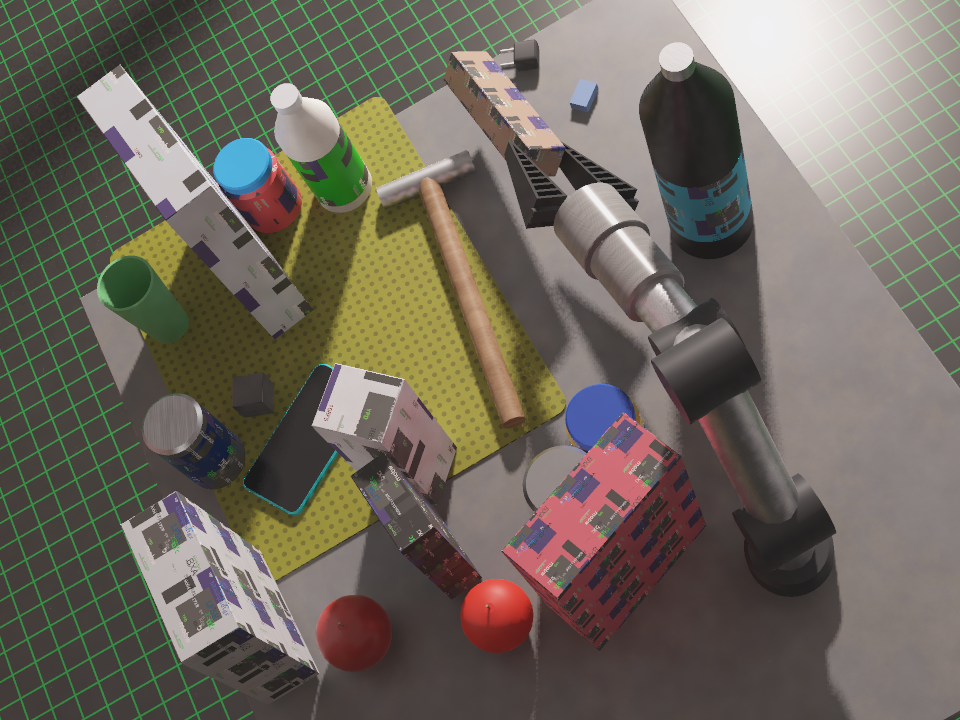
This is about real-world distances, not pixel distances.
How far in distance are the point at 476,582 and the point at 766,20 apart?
1.262 m

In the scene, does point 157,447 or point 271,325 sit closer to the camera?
point 157,447

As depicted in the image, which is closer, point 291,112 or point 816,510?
point 816,510

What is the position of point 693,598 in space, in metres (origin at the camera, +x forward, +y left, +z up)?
(1.435, -0.204, -0.228)

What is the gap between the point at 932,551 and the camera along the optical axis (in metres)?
1.398

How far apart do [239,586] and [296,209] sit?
0.488m

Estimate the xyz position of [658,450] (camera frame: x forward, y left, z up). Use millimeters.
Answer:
(1276, -152, -77)

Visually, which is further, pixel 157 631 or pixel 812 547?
pixel 157 631

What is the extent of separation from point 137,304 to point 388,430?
1.210 ft

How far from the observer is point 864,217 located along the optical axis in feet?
7.276

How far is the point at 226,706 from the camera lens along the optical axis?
2165mm

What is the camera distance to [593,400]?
1426 mm

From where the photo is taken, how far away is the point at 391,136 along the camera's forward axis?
5.638 feet

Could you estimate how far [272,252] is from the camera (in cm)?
169.7

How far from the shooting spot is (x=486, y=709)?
1.442 metres

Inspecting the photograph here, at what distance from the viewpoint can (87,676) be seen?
2235 mm

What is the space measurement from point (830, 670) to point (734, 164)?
18.91 inches
